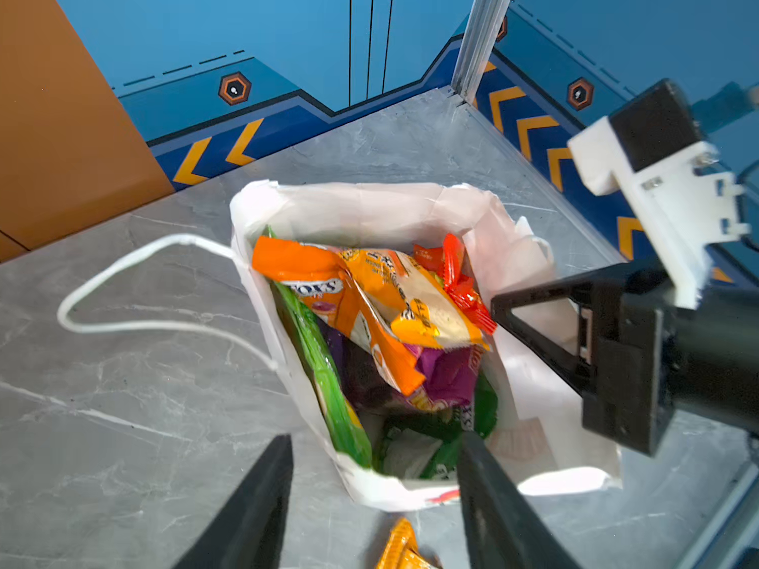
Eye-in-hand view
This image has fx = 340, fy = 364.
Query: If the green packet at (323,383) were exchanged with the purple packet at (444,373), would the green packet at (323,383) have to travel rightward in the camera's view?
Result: Yes.
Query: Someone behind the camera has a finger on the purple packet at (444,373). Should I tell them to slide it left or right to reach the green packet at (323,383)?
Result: Left.
